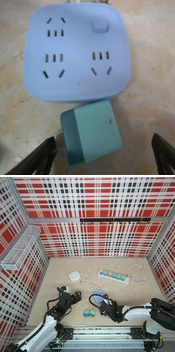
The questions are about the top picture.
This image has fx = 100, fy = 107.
narrower than 7.7 centimetres, the eighth plug near [94, 133]?
Yes.
How far from the camera would you say the blue strip near [76, 53] is in centimetres? Answer in a sentence.
As far as I can tell, the blue strip near [76, 53] is 9.2 centimetres from the camera.
The blue strip near [76, 53] and the eighth plug near [94, 133]: distance in centimetres? Answer in a sentence.
The direct distance between the blue strip near [76, 53] and the eighth plug near [94, 133] works out to 6.9 centimetres.
